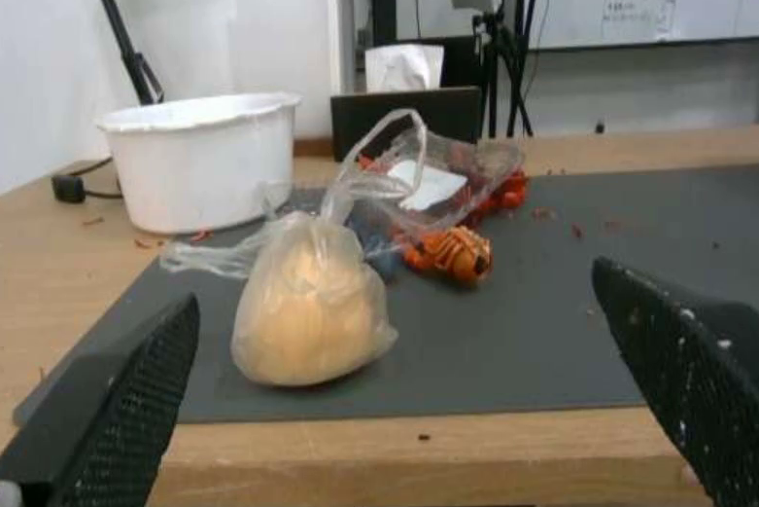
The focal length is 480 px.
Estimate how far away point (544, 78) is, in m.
2.668
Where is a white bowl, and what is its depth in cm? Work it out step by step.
Location: (199, 161)
Edges: (117, 174), (292, 153)
Apparent span = sqrt((292 - 117)^2 + (174 - 153)^2) = 176 px
Actual span ≈ 18.5 cm
Distance from the camera = focal length * actual span / apparent span = 480 * 18.5 / 176 = 50.5 cm
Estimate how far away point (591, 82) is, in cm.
267.2
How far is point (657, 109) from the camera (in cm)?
271.3
